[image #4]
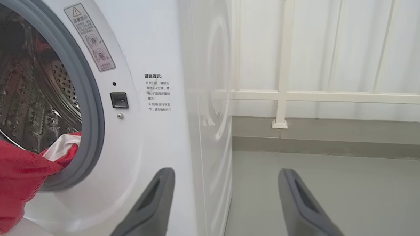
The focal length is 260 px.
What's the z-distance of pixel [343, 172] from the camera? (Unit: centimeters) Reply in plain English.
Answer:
It's about 96.5 cm away.
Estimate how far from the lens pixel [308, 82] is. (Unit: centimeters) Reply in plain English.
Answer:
I'd say 121.1 cm.
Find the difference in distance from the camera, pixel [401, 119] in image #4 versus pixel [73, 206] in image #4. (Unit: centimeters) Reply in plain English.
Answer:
78.9 cm, approximately.
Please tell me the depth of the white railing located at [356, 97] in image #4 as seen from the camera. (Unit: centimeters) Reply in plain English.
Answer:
Depth: 111.2 cm.
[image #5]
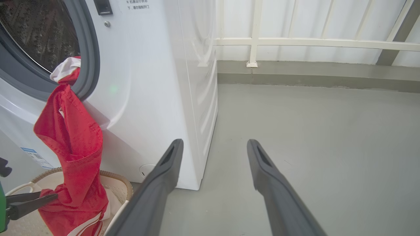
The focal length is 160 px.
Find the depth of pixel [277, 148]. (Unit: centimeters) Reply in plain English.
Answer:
Pixel [277, 148] sits about 59.6 cm away.
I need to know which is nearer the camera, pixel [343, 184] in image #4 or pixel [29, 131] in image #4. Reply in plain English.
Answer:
Pixel [29, 131] in image #4 is closer to the camera.
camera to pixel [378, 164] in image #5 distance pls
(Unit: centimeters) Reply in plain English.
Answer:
51.8 cm from the camera.
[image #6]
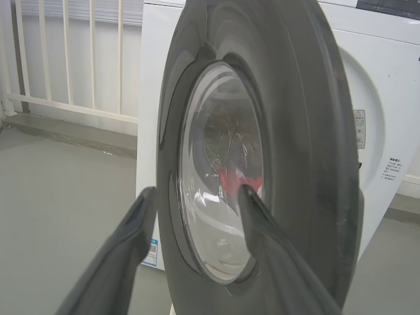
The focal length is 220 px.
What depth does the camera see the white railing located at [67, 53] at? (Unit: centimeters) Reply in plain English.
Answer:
136.1 cm or so.
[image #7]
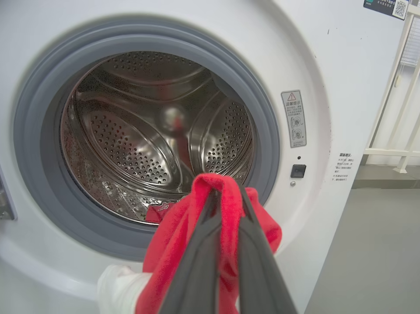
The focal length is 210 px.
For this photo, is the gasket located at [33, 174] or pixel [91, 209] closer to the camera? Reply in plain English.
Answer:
Going with the gasket located at [33, 174].
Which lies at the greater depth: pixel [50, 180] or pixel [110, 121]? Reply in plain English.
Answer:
The more distant is pixel [110, 121].
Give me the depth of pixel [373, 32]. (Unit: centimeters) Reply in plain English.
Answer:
The depth is 23.1 cm.
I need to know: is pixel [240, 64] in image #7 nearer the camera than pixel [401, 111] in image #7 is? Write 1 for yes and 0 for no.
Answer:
1
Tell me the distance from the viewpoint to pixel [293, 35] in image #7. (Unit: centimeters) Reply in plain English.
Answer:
22.9 cm, roughly.
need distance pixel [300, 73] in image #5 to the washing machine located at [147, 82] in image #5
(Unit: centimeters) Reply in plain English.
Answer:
Close to 97.2 cm.
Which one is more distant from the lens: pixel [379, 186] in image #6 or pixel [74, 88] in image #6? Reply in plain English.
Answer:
Probably pixel [74, 88] in image #6.
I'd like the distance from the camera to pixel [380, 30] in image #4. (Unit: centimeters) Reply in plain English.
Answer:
Approximately 109.0 cm.
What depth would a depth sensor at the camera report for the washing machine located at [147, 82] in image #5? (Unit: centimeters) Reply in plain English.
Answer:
25.6 cm or so.
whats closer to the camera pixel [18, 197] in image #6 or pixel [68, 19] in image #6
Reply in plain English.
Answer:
The closer one is pixel [18, 197] in image #6.
